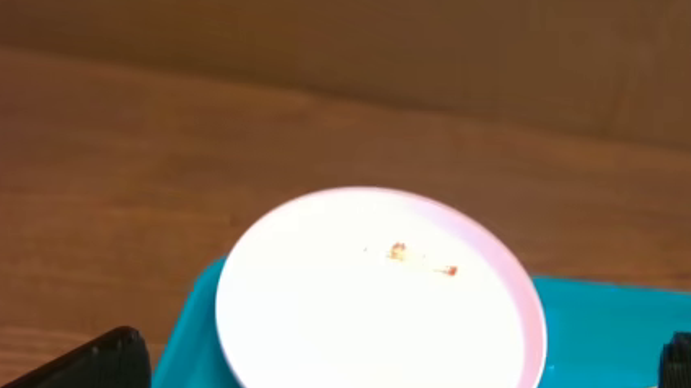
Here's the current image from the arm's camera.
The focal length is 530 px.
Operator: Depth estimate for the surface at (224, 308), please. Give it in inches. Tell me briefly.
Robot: It's about 11.2 inches away.
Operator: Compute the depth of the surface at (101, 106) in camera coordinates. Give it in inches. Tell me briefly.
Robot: 20.5 inches.
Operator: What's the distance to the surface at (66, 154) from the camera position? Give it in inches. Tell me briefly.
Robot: Depth: 17.6 inches.
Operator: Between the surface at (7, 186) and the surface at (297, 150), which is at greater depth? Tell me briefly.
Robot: The surface at (297, 150), I'd say.
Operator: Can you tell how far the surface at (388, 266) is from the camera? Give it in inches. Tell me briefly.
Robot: It's roughly 13.6 inches from the lens.
